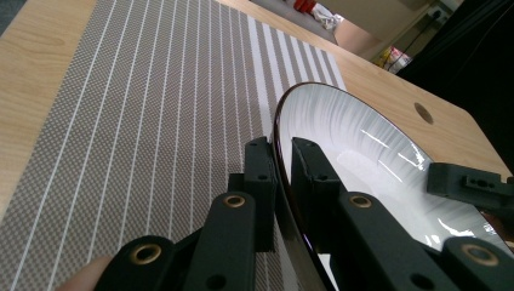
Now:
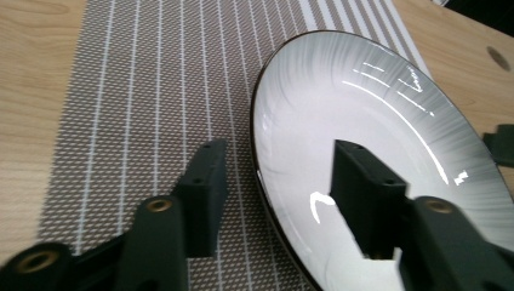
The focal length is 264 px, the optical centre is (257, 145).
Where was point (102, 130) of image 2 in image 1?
[75, 129]
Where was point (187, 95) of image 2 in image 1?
[146, 112]
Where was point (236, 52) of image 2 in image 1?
[192, 85]
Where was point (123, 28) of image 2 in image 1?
[104, 61]
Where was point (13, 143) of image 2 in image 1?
[7, 130]
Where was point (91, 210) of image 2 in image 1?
[57, 182]
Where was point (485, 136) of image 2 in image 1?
hidden
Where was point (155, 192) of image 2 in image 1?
[108, 176]
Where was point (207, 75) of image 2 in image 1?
[165, 100]
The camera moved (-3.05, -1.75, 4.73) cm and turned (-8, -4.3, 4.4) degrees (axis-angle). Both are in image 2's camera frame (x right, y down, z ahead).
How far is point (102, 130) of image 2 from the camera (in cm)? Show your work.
Same point in image 1: (75, 129)
Lens distortion: small
Corrected for the turn = (75, 129) rotated by (8, 4.3, -4.4) degrees = (98, 106)
Shift in y = 106 − 130 = -24 px
Pixels from centre = 106 − 145 = -39 px
Depth = (focal length × move down − pixels from centre × move ahead) ÷ shift = (264 × (-1.75) − (-39) × 4.73) ÷ (-24) = (-462 − (-184.47)) ÷ (-24) = -277.53 ÷ (-24) = 11.6 cm
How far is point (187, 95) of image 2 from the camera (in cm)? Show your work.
Same point in image 1: (146, 112)
Lens distortion: small
Corrected for the turn = (146, 112) rotated by (8, 4.3, -4.4) degrees = (163, 83)
Shift in x = 163 − 187 = -24 px
Pixels from centre = 163 − 257 = -94 px
Depth = (focal length × move right − pixels from centre × move ahead) ÷ shift = (264 × (-3.05) − (-94) × 4.73) ÷ (-24) = (-805.2 − (-444.62)) ÷ (-24) = -360.58 ÷ (-24) = 15.0 cm
